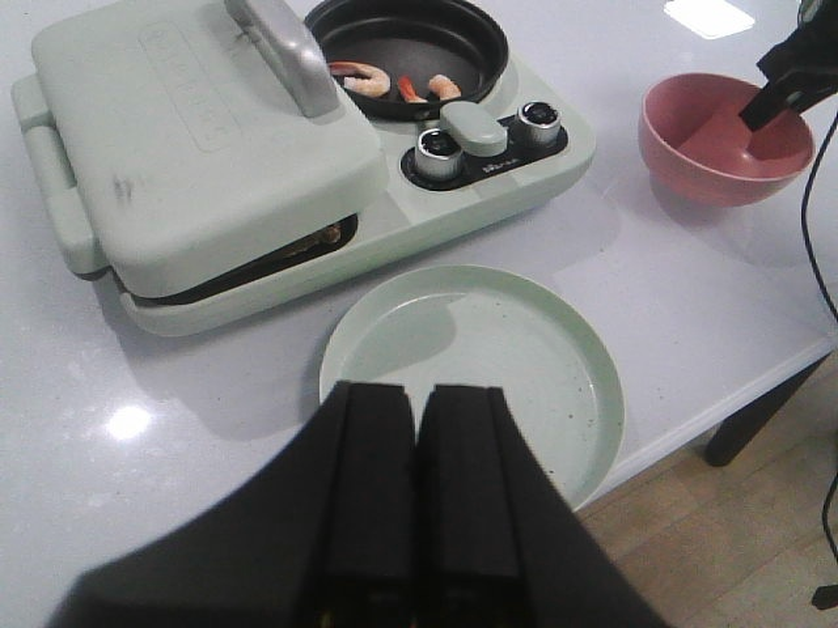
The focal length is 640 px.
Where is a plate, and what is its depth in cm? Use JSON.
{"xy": [478, 326], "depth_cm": 43.8}
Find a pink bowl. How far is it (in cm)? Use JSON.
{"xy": [699, 149], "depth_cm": 55.7}
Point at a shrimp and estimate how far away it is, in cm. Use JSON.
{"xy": [364, 79], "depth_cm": 51.5}
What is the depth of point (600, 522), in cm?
113.2
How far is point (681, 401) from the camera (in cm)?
42.0
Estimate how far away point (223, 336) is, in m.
0.42
